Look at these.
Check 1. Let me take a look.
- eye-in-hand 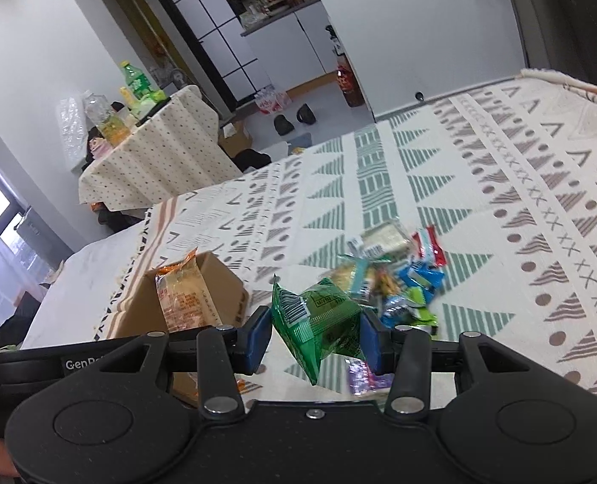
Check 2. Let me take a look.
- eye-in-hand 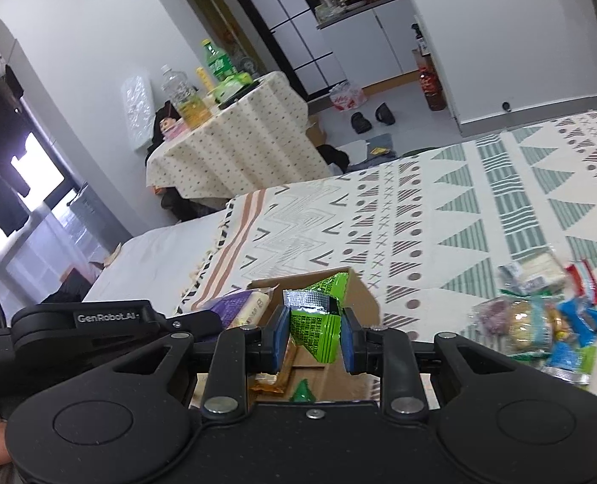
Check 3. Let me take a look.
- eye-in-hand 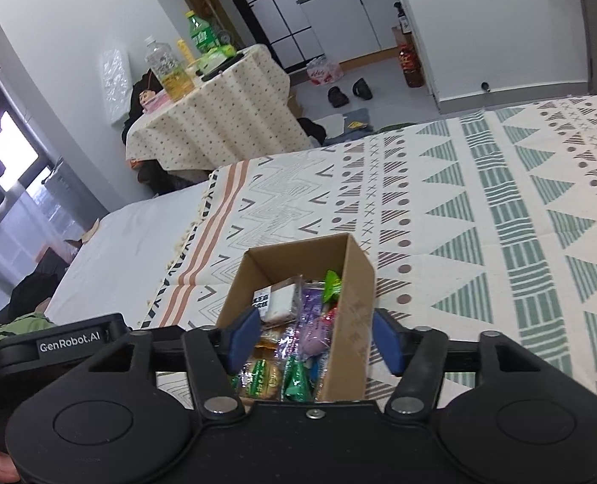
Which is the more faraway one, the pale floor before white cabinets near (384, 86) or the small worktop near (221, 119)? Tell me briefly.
The pale floor before white cabinets is more distant.
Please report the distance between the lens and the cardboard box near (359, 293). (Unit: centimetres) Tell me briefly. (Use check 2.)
Roughly 33.3 centimeters.
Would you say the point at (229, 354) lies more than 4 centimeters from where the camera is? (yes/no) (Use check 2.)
Yes.
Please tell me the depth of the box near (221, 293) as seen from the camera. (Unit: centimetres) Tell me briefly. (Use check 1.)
About 39.6 centimeters.
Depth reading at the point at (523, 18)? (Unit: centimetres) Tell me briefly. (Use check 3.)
Looks like 89.6 centimeters.
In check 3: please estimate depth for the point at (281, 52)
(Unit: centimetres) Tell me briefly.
Depth: 291.5 centimeters.
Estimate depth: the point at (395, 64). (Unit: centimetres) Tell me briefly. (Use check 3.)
The point at (395, 64) sits about 210.9 centimeters away.
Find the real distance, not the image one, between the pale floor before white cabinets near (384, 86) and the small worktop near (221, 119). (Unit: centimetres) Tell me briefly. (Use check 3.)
It's about 147.7 centimeters.
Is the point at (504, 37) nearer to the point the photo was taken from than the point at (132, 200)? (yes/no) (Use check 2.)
Yes.
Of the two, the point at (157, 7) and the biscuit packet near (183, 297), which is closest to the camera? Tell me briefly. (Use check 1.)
The closer one is the biscuit packet near (183, 297).
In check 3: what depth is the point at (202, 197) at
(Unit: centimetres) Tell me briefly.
The camera is 79.0 centimeters from the point at (202, 197).
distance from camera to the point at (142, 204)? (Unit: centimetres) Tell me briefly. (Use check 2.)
161.9 centimeters, roughly.
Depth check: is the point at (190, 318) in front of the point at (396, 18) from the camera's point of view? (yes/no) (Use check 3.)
Yes.
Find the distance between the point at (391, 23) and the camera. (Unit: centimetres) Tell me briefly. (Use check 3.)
203.2 centimeters or so.
